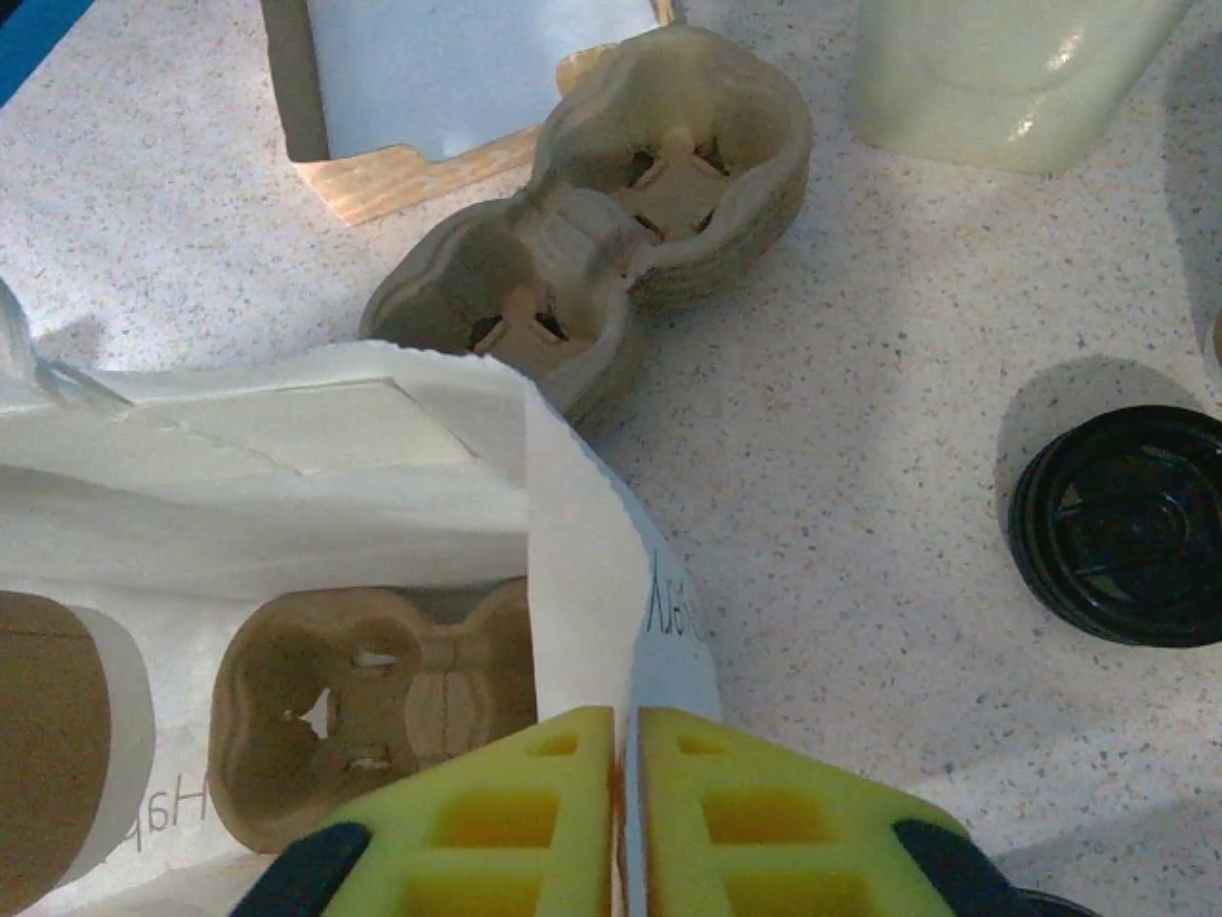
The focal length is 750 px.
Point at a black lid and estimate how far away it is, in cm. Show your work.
Position in the image: (1117, 505)
Endpoints: (1115, 411), (1115, 640)
Apparent size = 640 − 411 = 229 px
True size ≈ 8.6 cm
Depth = focal length × true size ÷ apparent size = 750 × 8.6 ÷ 229 = 28.2 cm
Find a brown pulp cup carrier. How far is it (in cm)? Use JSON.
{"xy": [673, 161], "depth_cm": 35.6}
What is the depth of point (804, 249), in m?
0.375
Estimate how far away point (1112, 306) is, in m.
0.339
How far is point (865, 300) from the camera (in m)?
0.361
